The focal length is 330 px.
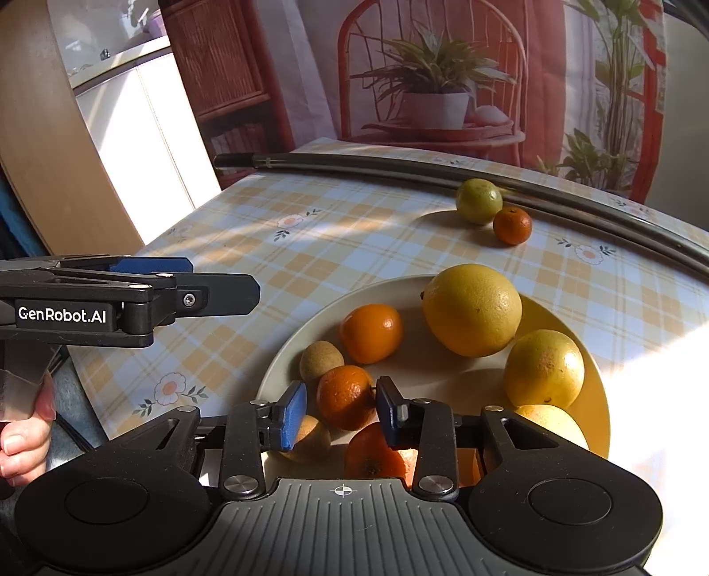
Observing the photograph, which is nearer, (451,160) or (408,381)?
(408,381)

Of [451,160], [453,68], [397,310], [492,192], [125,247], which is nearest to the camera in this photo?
[397,310]

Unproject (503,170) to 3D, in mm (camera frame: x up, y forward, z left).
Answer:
(193, 392, -228)

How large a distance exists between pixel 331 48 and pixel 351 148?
0.783 ft

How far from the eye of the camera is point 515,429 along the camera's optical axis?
0.076m

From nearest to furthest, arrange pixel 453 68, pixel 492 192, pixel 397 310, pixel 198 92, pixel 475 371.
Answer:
pixel 475 371 < pixel 397 310 < pixel 492 192 < pixel 453 68 < pixel 198 92

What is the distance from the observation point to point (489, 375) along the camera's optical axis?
18.4 cm

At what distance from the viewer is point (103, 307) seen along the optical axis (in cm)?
8.7

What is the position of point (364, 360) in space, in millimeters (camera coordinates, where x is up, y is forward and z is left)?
(-30, 196, -15)

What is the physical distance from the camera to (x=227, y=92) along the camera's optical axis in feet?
1.837

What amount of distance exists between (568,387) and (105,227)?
1.243 meters

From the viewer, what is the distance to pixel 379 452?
10.9 cm

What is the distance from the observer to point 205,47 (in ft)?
1.565

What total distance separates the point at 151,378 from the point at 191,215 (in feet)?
0.977

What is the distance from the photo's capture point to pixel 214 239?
1.235ft

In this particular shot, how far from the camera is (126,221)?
0.971 metres

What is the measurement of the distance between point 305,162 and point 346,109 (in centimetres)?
25.6

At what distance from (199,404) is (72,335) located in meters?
0.146

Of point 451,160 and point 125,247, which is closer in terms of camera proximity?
point 451,160

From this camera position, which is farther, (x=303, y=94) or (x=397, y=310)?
(x=303, y=94)

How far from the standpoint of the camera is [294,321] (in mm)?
255

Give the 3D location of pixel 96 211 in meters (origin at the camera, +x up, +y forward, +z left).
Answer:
(0.329, 0.857, 0.816)

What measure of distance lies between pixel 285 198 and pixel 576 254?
35.1cm
